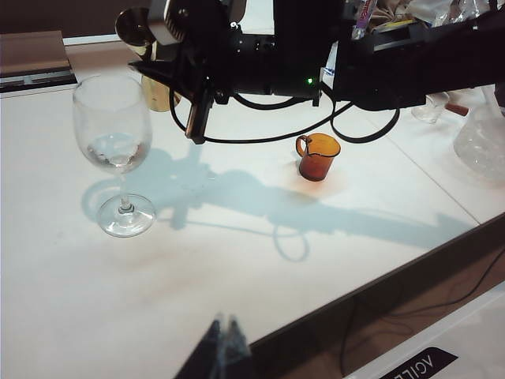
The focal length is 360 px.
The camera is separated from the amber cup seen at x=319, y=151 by fifty-eight centimetres.
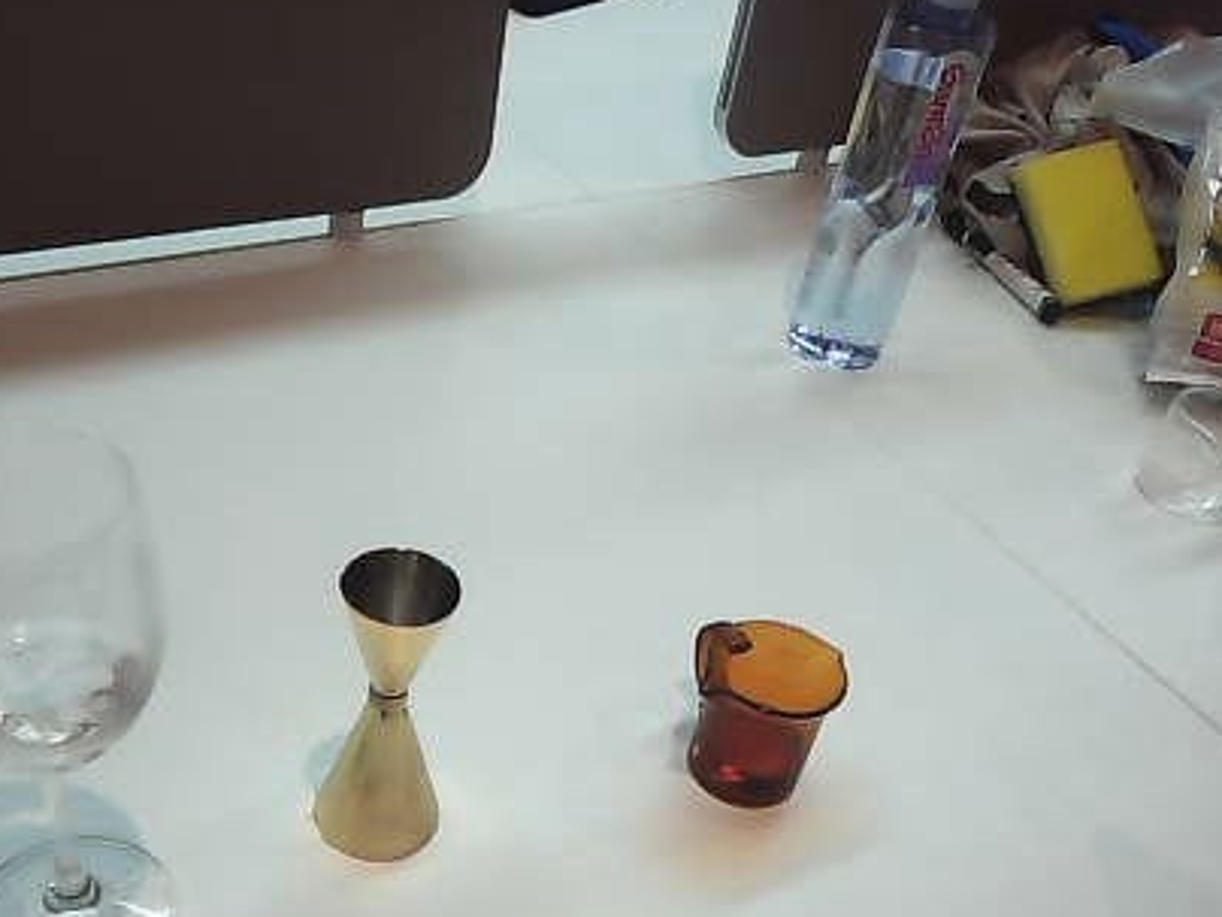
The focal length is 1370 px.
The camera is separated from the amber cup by fifty-eight centimetres.
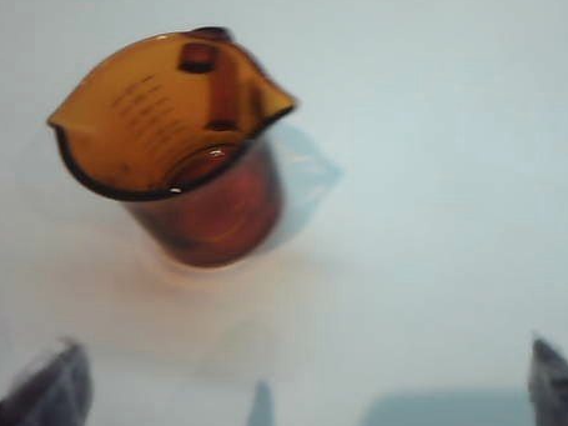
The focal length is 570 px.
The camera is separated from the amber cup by twenty centimetres.
